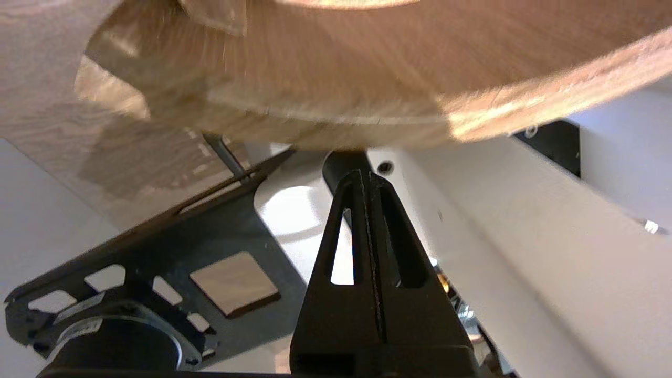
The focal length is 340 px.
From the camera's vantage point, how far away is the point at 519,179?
0.134m

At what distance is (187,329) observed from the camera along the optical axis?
281 mm

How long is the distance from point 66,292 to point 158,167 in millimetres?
589

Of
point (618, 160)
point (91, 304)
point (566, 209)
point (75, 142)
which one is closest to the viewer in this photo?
point (566, 209)

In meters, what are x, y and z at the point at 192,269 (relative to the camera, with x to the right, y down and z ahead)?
(-0.111, 0.059, 0.263)

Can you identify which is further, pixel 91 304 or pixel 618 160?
pixel 91 304

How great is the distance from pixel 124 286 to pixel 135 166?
24.36 inches

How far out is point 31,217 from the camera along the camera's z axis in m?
0.669

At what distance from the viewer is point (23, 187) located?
675 mm

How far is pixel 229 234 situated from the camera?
0.823 ft

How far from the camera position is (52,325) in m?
0.260

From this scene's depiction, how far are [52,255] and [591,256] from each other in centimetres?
88.5

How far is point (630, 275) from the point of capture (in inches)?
3.59

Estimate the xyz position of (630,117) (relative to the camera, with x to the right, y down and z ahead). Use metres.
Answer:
(0.148, -0.038, 0.169)

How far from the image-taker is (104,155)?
0.749 m

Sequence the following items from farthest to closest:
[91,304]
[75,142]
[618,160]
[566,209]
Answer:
[75,142] → [91,304] → [618,160] → [566,209]

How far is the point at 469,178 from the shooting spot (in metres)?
0.148

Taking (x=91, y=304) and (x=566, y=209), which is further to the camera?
(x=91, y=304)

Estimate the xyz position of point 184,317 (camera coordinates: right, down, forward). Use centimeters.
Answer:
(-12.6, 10.4, 28.3)

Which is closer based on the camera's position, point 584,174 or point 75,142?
point 584,174

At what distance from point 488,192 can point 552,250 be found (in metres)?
0.036

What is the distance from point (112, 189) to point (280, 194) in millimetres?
768

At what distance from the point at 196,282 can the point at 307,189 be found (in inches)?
5.01
